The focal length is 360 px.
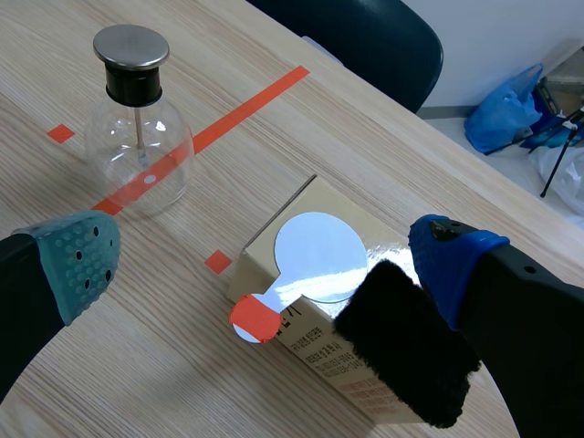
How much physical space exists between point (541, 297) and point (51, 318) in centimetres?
10.7

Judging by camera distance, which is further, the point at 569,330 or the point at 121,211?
the point at 121,211

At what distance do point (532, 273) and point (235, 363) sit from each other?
0.899 feet

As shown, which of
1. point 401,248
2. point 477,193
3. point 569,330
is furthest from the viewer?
point 477,193

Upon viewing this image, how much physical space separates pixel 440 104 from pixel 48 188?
5.523ft

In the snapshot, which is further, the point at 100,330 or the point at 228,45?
the point at 228,45

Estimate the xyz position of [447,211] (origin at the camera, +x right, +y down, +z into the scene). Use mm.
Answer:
(194, -7, 460)

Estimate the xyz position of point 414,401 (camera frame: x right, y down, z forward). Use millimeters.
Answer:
(72, 113, 217)

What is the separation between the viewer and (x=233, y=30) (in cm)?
54.5

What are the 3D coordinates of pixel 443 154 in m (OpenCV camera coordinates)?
(0.210, -0.090, 0.514)

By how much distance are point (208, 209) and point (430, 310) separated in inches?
9.28

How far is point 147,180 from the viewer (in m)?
0.309

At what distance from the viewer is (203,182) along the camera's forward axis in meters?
0.388

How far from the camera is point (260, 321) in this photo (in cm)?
22.2

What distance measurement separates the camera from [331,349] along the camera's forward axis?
258 mm

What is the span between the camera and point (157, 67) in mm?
258

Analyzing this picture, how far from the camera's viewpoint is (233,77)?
489mm

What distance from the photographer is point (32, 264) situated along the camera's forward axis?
7.7 centimetres

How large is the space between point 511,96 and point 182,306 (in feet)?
5.759

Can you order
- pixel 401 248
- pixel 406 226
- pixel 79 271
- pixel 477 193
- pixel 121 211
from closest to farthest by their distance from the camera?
pixel 79 271
pixel 401 248
pixel 121 211
pixel 406 226
pixel 477 193

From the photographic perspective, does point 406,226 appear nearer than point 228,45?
Yes

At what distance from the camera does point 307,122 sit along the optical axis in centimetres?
47.9

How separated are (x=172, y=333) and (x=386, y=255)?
18.9cm
